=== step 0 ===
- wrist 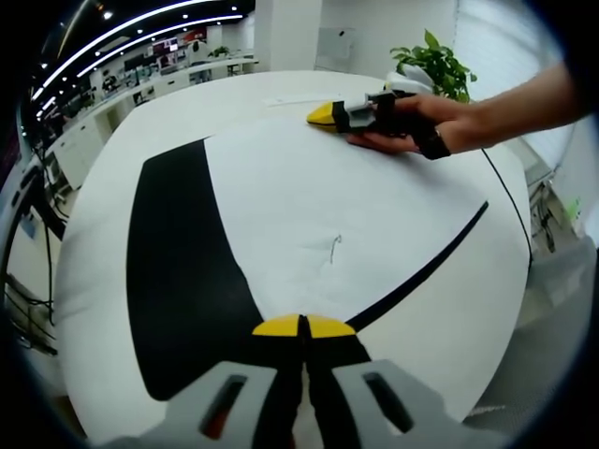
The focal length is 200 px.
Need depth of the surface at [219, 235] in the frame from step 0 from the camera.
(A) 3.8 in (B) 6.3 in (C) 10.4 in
(B) 6.3 in
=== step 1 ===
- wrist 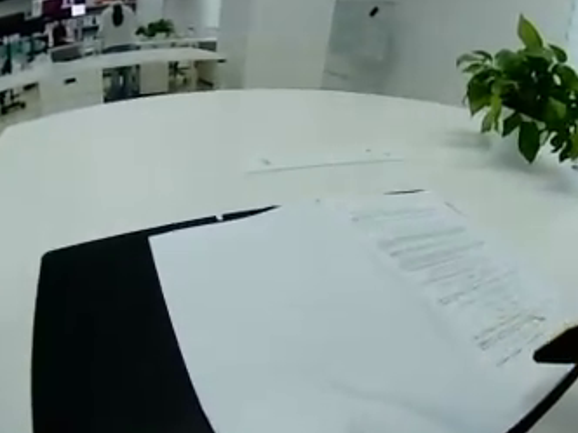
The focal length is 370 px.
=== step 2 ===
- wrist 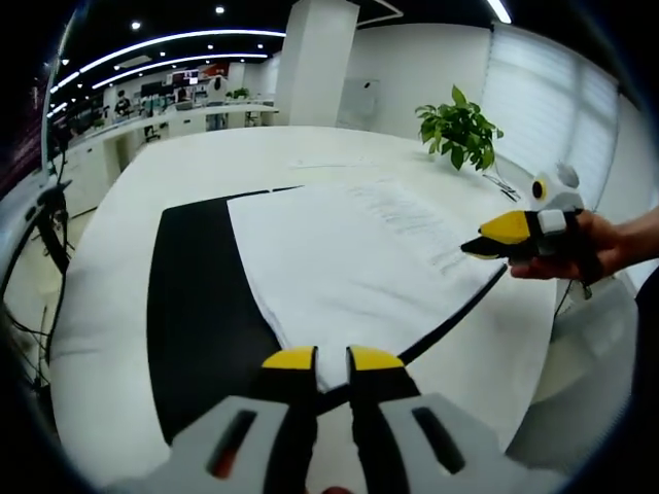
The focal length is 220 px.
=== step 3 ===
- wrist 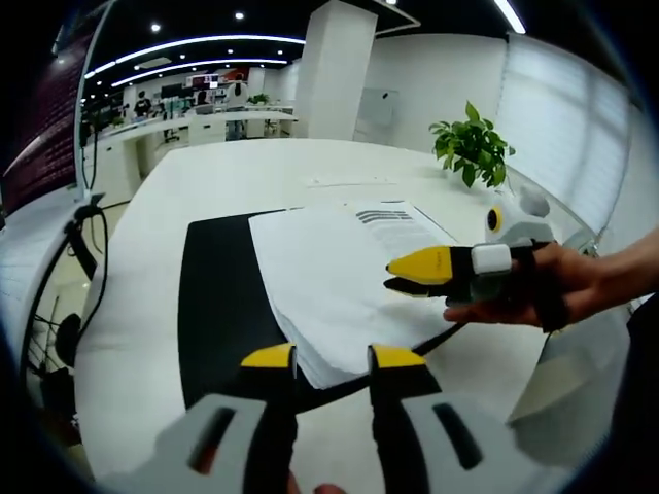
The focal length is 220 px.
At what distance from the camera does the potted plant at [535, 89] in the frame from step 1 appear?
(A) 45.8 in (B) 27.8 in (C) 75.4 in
(B) 27.8 in
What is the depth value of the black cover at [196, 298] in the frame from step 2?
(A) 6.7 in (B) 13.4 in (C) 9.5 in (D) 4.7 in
(A) 6.7 in
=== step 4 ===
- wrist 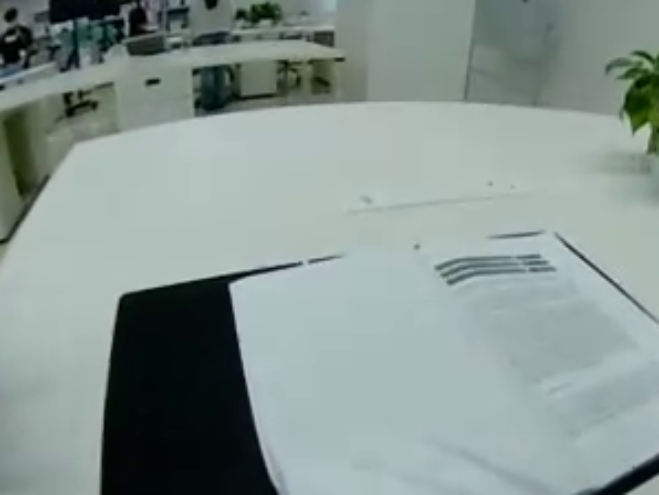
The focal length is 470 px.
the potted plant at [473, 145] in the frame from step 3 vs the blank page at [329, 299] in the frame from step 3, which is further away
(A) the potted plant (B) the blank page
(A) the potted plant
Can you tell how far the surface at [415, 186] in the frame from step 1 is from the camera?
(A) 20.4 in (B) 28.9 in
(A) 20.4 in
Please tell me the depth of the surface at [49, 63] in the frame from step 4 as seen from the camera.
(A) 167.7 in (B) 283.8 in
(A) 167.7 in
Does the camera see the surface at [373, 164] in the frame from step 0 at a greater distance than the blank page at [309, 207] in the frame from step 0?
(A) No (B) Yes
(B) Yes
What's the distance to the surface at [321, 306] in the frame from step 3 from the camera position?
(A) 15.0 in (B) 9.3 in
(B) 9.3 in
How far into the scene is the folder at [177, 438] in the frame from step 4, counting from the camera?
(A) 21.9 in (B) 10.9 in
(B) 10.9 in
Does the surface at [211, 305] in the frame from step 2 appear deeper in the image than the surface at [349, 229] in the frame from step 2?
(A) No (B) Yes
(A) No
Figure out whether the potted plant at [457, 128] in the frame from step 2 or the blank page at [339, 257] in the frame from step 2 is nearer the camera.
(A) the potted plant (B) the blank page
(B) the blank page
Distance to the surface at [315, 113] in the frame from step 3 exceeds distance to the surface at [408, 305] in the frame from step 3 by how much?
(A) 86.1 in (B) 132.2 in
(A) 86.1 in
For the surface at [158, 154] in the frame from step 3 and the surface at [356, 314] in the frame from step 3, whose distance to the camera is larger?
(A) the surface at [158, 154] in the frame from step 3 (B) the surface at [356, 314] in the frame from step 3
(A) the surface at [158, 154] in the frame from step 3
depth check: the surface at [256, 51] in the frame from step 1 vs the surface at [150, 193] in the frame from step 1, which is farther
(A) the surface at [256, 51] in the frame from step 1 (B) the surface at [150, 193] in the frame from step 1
(A) the surface at [256, 51] in the frame from step 1
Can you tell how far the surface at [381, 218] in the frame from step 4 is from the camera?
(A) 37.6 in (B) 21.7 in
(B) 21.7 in
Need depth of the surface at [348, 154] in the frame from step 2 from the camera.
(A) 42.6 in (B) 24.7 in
(B) 24.7 in
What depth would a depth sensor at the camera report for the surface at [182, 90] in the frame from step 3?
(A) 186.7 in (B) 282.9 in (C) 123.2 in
(C) 123.2 in
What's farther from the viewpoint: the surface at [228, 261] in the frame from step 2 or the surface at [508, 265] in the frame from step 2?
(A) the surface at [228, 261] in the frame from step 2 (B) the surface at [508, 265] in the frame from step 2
(B) the surface at [508, 265] in the frame from step 2
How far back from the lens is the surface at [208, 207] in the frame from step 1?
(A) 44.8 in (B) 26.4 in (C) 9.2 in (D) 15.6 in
(D) 15.6 in
